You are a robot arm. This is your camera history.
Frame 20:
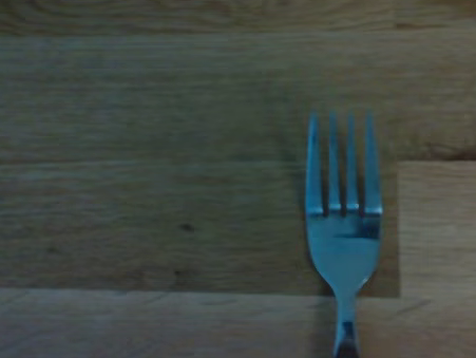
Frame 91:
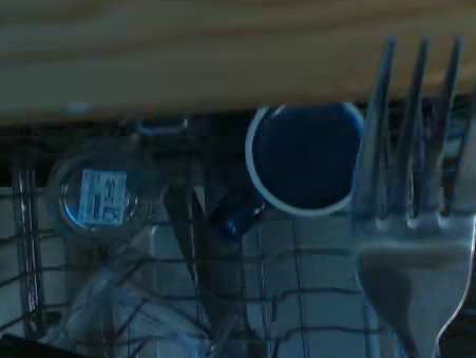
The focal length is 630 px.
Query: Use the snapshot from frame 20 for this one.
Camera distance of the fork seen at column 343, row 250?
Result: 23.3 cm.
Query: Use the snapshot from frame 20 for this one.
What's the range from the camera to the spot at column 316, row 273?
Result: 24.1 cm.
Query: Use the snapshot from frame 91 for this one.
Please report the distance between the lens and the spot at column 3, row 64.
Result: 24.3 cm.
